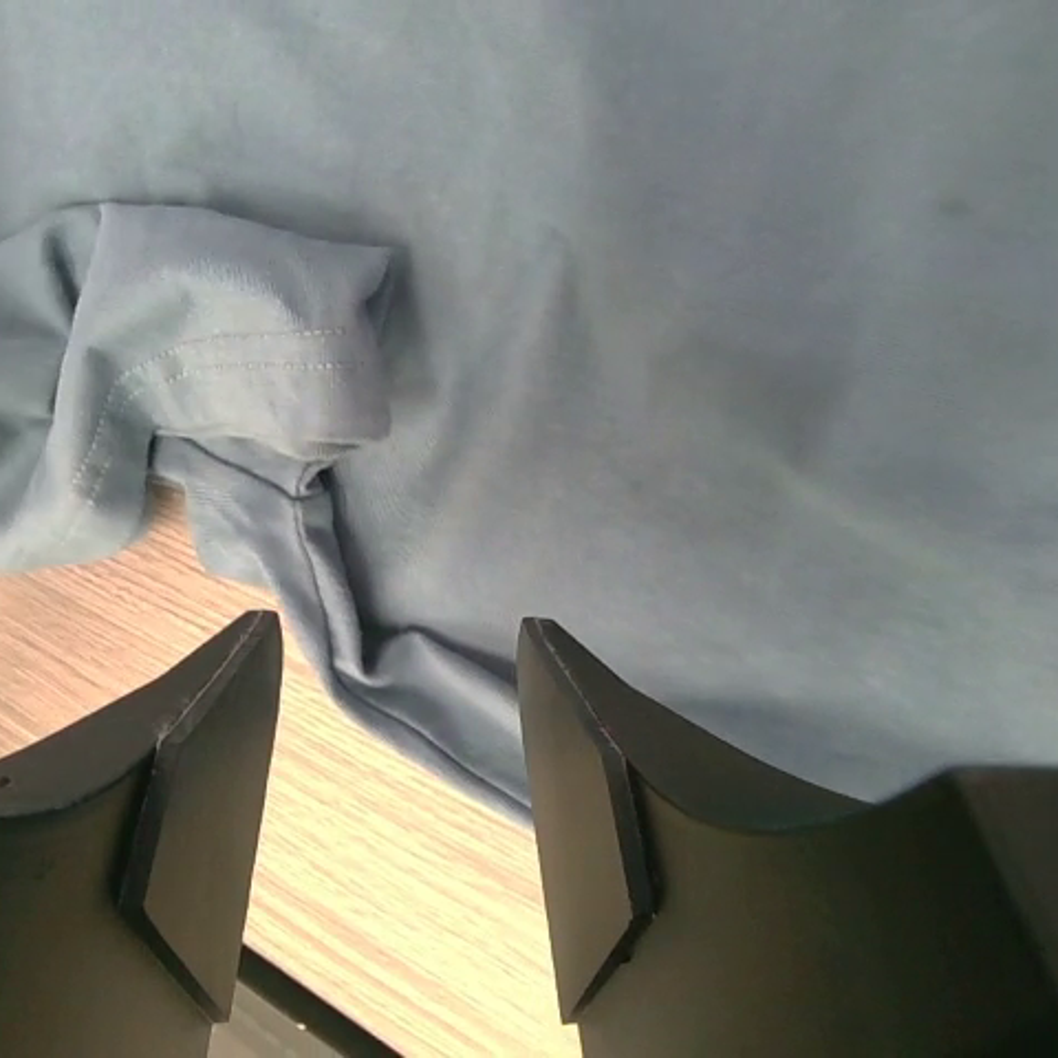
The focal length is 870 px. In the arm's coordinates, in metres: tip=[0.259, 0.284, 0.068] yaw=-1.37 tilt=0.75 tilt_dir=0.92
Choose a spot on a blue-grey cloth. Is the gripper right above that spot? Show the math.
Blue-grey cloth: pixel (675, 329)
Going straight down, the gripper lands at: (521, 545)
Offset right in the image ≈ 0.029 m
Offset up in the image ≈ 0.049 m
Image right, in the arm's axes = (cos(yaw), sin(yaw)) = (cos(-1.37), sin(-1.37)) = (0.199, -0.980)
Image up, in the arm's axes = (-sin(yaw), cos(yaw)) = (0.980, 0.199)
Move = offset right × image right + offset up × image up = 0.029 × (0.199, -0.980) + 0.049 × (0.980, 0.199) = (0.054, -0.019) m
Target = tip + move = (0.259, 0.284) + (0.054, -0.019) = (0.313, 0.265) m
Distance to move = √(0.054² + (-0.019)²) = 0.057 m
Lined up (within 0.02 m)? 0.057 ≥ 0.02, so no
